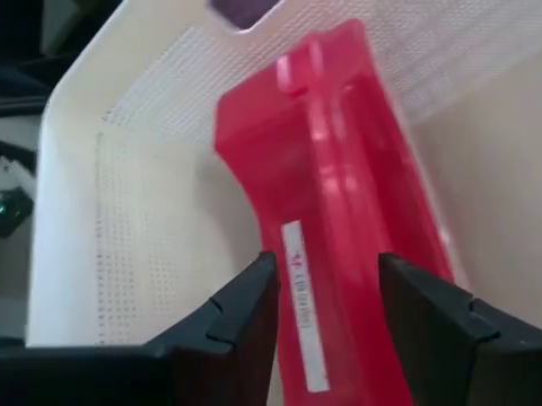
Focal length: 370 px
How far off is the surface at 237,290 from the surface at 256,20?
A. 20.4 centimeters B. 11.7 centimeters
A.
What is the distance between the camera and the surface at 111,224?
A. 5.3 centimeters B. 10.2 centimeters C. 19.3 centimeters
C.
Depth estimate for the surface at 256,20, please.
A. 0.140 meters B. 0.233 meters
B.
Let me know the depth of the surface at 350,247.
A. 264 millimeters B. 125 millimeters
B.
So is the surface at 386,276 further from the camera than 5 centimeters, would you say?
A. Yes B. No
A.
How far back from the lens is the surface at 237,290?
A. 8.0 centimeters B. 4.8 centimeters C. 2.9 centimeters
A.
